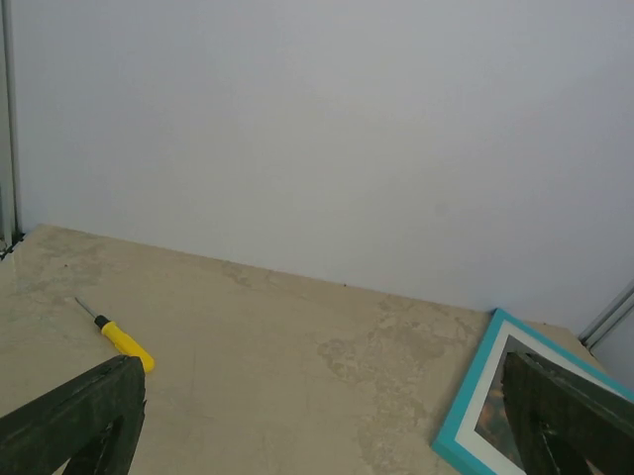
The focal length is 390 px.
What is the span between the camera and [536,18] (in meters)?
0.512

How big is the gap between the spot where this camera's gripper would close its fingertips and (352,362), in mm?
508

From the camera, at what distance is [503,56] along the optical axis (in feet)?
1.755

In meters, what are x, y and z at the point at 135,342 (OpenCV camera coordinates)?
(-0.219, 0.124, 0.459)

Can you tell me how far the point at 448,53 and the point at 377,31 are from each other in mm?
105

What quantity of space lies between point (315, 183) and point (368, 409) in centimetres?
33.9

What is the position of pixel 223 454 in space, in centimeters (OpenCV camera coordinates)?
(-10.0, 22.8, 40.6)

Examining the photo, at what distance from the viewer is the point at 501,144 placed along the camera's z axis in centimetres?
61.3

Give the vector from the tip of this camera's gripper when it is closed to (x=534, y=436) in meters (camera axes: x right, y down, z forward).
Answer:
(0.045, 0.009, -0.013)

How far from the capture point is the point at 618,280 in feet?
2.718

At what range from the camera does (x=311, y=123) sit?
0.558 m

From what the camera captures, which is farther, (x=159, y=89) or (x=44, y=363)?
(x=159, y=89)

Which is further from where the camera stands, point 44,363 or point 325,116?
point 325,116

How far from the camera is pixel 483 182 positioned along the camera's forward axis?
2.129 feet

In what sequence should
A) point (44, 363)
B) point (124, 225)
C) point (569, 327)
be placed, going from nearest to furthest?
point (44, 363) < point (124, 225) < point (569, 327)

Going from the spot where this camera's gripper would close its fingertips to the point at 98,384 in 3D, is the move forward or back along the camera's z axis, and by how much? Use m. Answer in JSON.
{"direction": "back", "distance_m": 0.017}

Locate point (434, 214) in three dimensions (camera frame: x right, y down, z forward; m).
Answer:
(0.202, -0.043, 0.674)

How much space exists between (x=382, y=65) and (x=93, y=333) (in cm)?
50.9

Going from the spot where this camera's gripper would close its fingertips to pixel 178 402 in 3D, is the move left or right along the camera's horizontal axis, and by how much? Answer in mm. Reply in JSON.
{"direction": "left", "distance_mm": 160}

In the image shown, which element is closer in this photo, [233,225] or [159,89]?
[159,89]

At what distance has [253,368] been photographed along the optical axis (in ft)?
1.671

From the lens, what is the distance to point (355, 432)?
1.576ft

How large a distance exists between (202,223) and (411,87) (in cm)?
38.2

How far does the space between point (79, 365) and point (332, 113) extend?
45.0 cm

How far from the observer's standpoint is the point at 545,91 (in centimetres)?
57.1

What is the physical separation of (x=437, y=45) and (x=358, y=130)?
153 millimetres

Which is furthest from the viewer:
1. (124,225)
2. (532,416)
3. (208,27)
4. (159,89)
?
(124,225)
